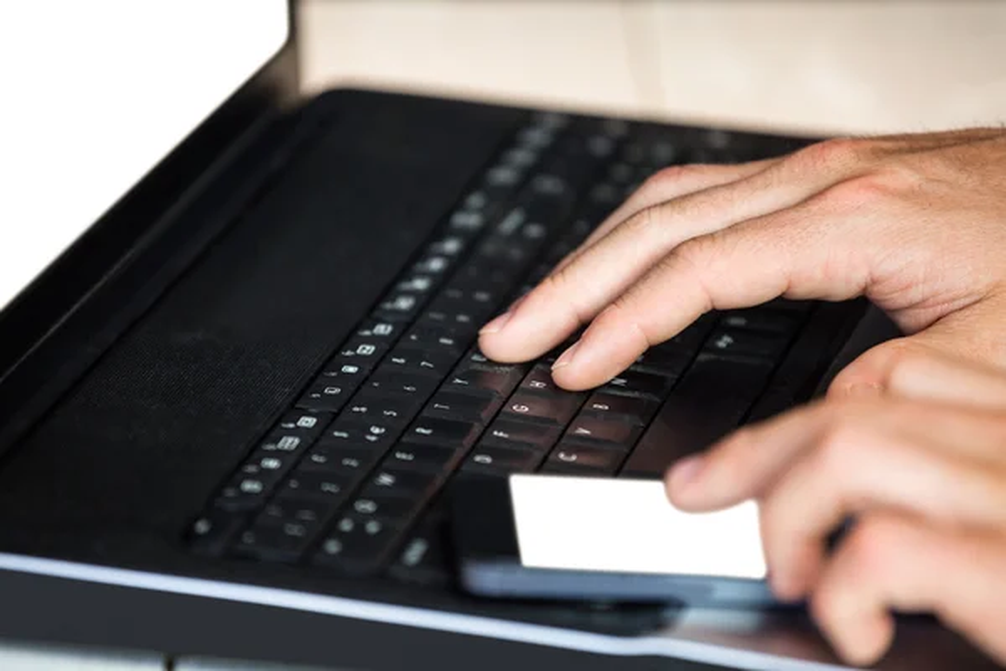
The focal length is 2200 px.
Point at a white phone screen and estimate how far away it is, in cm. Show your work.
Position in the image: (631, 529)
Edge pixels: (513, 512), (762, 549)
Apparent size = √((762 - 513)² + (549 - 512)²) = 252 px
Real size ≈ 5.9 cm
Distance from the camera = focal length · real size / apparent size = 2200 · 5.9 / 252 = 51.5 cm
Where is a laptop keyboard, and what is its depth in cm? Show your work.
Position in the image: (475, 401)
Edge pixels: (203, 552), (782, 150)
Apparent size = √((782 - 203)² + (552 - 150)²) = 705 px
Real size ≈ 18.6 cm
Distance from the camera = focal length · real size / apparent size = 2200 · 18.6 / 705 = 58.0 cm
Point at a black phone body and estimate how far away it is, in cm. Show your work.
Position in the image: (527, 581)
Edge pixels: (453, 530), (778, 604)
Apparent size = √((778 - 453)² + (604 - 530)²) = 333 px
Real size ≈ 7.7 cm
Distance from the camera = focal length · real size / apparent size = 2200 · 7.7 / 333 = 50.9 cm
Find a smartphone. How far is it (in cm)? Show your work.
Position in the image: (601, 542)
Edge pixels: (450, 525), (765, 566)
Apparent size = √((765 - 450)² + (566 - 525)²) = 318 px
Real size ≈ 7.4 cm
Distance from the camera = focal length · real size / apparent size = 2200 · 7.4 / 318 = 51.2 cm
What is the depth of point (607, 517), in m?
0.521
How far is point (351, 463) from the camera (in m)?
0.550
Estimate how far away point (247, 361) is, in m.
0.593
